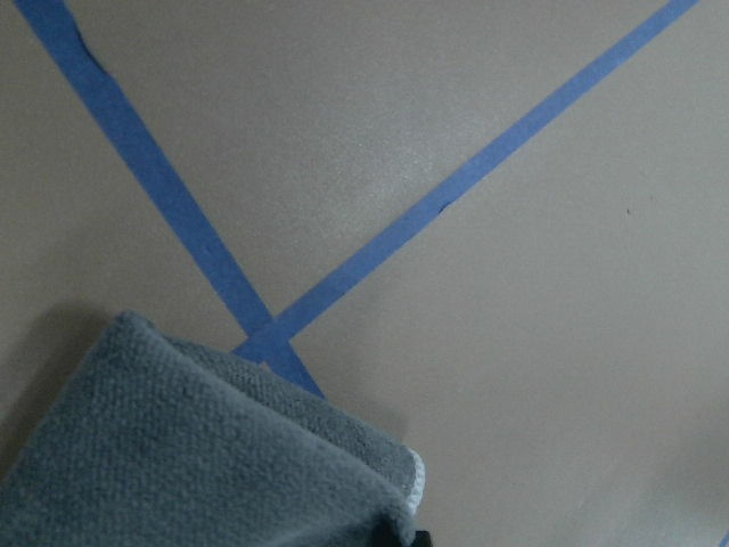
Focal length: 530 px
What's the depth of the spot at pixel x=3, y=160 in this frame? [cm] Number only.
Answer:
13.0
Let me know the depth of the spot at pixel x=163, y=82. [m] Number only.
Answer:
0.147
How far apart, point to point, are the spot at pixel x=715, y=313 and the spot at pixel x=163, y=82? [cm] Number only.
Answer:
35.3
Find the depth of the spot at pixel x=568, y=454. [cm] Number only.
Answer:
27.9
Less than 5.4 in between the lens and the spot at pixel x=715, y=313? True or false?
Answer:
false
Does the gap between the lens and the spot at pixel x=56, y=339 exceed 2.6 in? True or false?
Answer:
true
